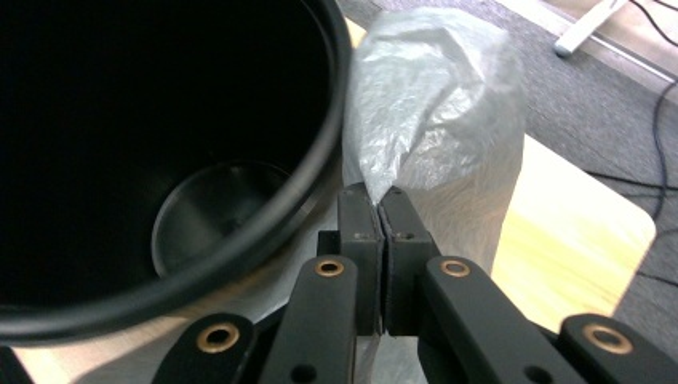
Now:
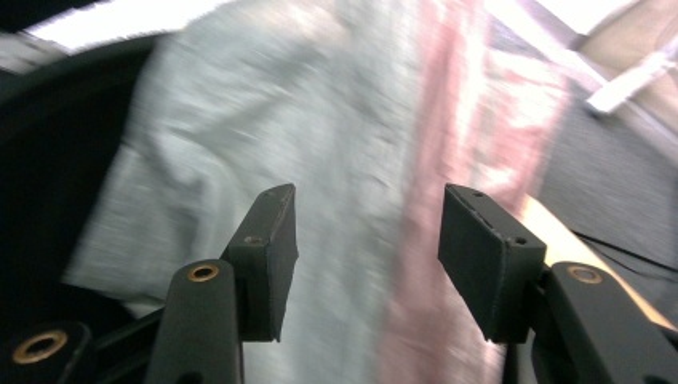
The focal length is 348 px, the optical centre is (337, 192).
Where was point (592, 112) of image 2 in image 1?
[558, 53]
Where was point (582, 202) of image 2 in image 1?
[561, 137]
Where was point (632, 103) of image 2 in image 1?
[598, 38]
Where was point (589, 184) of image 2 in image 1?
[565, 120]
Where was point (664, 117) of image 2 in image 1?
[630, 46]
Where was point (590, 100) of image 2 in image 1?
[559, 41]
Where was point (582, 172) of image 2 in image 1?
[557, 109]
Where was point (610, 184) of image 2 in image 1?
[585, 117]
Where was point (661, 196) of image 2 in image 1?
[637, 120]
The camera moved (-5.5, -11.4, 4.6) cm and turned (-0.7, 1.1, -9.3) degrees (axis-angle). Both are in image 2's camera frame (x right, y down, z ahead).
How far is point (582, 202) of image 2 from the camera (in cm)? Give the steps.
In image 1: (561, 137)
Lens distortion: small
Corrected for the turn = (561, 137) rotated by (0.7, -1.1, 9.3) degrees = (558, 169)
Disparity in y = 169 - 202 = -33 px
Pixels from centre = 169 - 192 = -23 px
Depth = (focal length × move down - pixels from centre × move ahead) / disparity = (348 × (-11.4) - (-23) × 4.6) / (-33) = (-3967.2 - (-105.8)) / (-33) = -3861.4 / (-33) = 117.0 cm
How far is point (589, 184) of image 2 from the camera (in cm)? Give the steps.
In image 1: (565, 120)
Lens distortion: small
Corrected for the turn = (565, 120) rotated by (0.7, -1.1, 9.3) degrees = (565, 153)
Disparity in y = 153 - 184 = -31 px
Pixels from centre = 153 - 192 = -39 px
Depth = (focal length × move down - pixels from centre × move ahead) / disparity = (348 × (-11.4) - (-39) × 4.6) / (-31) = (-3967.2 - (-179.4)) / (-31) = -3787.8 / (-31) = 122.2 cm
